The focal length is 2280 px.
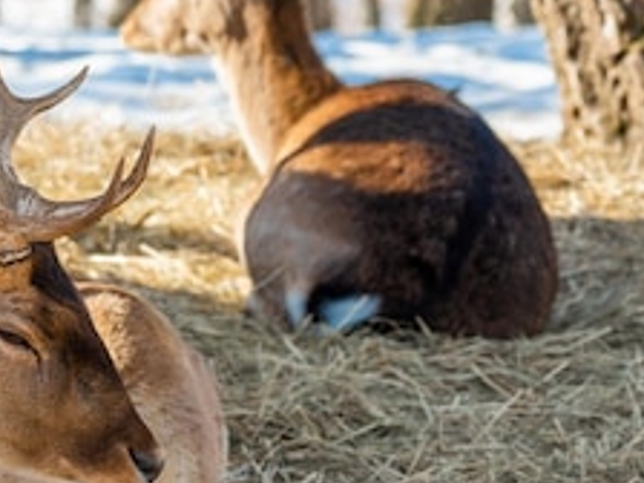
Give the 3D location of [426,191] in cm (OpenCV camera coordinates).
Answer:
(32, -16, 704)

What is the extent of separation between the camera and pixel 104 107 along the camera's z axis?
32.5ft

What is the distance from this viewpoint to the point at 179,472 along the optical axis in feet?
16.2

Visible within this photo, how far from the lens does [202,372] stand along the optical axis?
526cm

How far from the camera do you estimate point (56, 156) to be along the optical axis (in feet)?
29.3

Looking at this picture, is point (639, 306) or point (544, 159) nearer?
point (639, 306)

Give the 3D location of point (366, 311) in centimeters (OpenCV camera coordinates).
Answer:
(13, 21, 687)

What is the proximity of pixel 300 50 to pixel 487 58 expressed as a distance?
289 cm

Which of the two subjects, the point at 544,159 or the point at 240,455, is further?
the point at 544,159

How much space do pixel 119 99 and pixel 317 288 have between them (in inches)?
134

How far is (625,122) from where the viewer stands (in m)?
8.83

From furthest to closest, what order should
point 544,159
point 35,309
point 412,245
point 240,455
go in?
point 544,159 > point 412,245 > point 240,455 > point 35,309

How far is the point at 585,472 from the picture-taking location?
5.77 m

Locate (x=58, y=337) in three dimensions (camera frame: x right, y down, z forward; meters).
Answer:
(-0.47, 0.17, 4.11)

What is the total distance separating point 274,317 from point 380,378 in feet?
2.50

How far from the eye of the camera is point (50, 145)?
9086mm

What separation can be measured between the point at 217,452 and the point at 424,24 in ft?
30.6

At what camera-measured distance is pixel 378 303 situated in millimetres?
6870

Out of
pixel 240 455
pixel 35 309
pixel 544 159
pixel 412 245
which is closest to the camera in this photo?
pixel 35 309

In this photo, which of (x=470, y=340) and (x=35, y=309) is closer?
(x=35, y=309)

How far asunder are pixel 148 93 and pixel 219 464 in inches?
202

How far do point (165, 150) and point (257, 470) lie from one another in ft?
12.0

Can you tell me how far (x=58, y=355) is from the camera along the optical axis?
13.4ft
